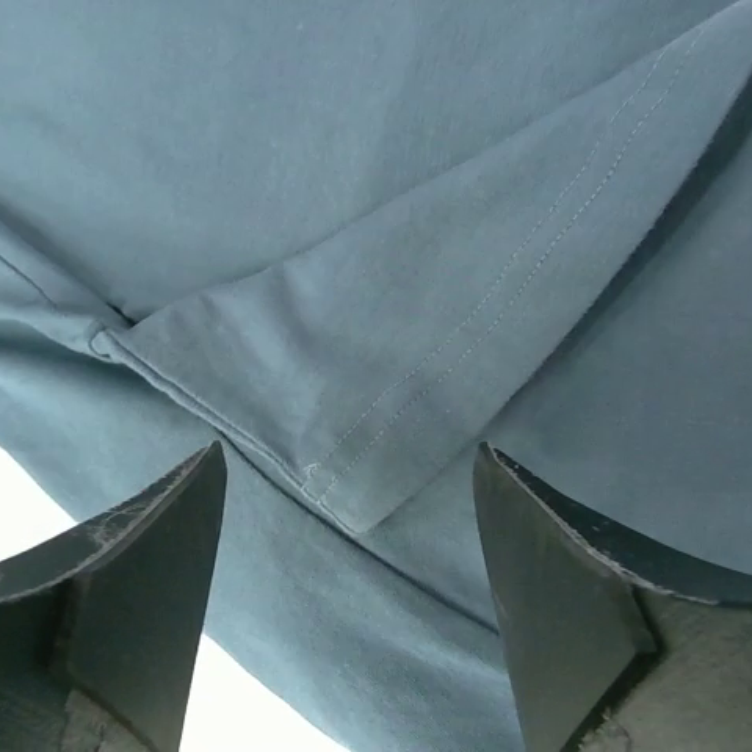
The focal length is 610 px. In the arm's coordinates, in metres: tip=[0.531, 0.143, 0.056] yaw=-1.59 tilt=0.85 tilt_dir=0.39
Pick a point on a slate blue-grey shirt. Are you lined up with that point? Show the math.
Slate blue-grey shirt: at (350, 242)
Spot straight below the gripper: (394, 437)
Error right in the picture ≈ -0.015 m
Error up in the picture ≈ 0.058 m
Picture right, in the arm's axes = (cos(yaw), sin(yaw)) = (cos(-1.59), sin(-1.59)) = (-0.019, -1.000)
Picture up, in the arm's axes = (-sin(yaw), cos(yaw)) = (1.000, -0.019)
Move = error right * picture right + error up * picture up = -0.015 * (-0.019, -1.000) + 0.058 * (1.000, -0.019) = (0.058, 0.014) m
Goal = tip + move = (0.531, 0.143) + (0.058, 0.014) = (0.589, 0.157) m
Distance to move = sqrt(0.058^2 + 0.014^2) = 0.060 m
Lined up (within 0.02 m)? 0.060 >= 0.02, so no
